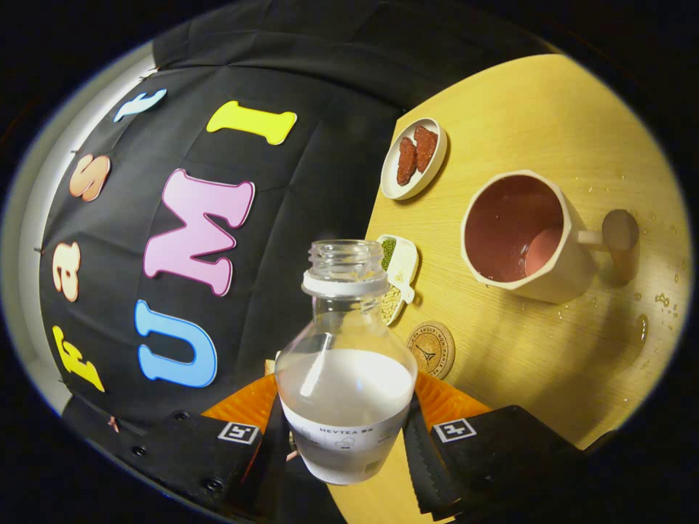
[request] How far is pixel (173, 241) from me, looking through this camera (inches)? Just the number.
[reply] 21.6
[request] Can you tell how far the table at (532, 364) is from the camera (inches)? Just the number.
[reply] 5.5
[request] Between the table at (532, 364) and pixel (173, 241), what's the distance (inches)? Just the number.
[reply] 31.3
[request] How far does the camera sit from pixel (475, 330) (inches)? Just the number.
[reply] 8.6
[request] What's the range from the camera to pixel (152, 201) (inches)? Just the number.
[reply] 20.5
[request] Distance between pixel (294, 306) and pixel (504, 376) please
(in inches) Just the number.
[reply] 22.8
[request] Pixel (264, 257) vs pixel (504, 376): is the first one nearer the camera?
[reply] No.
